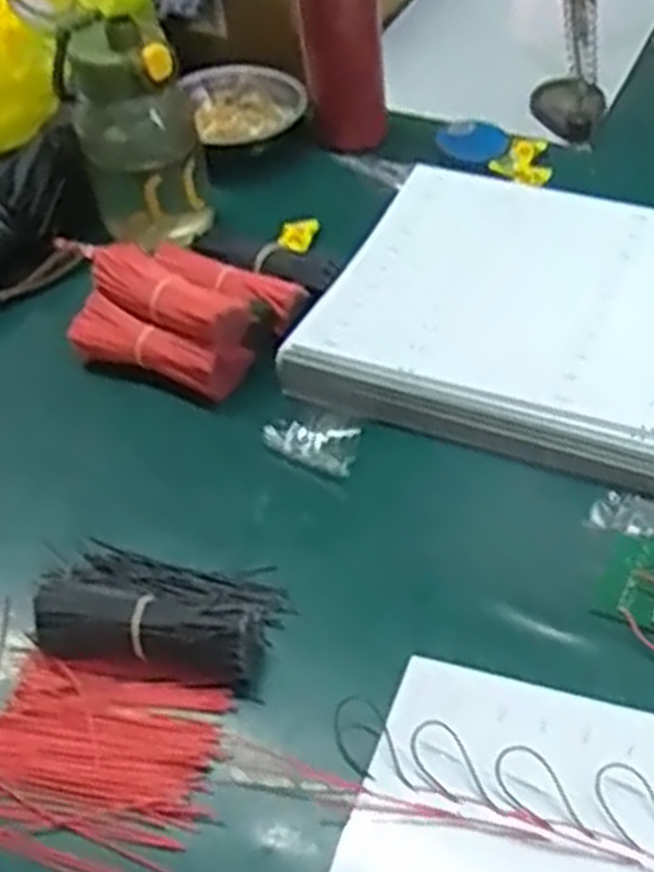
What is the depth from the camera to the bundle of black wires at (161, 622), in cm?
57.5
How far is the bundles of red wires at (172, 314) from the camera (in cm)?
72.2
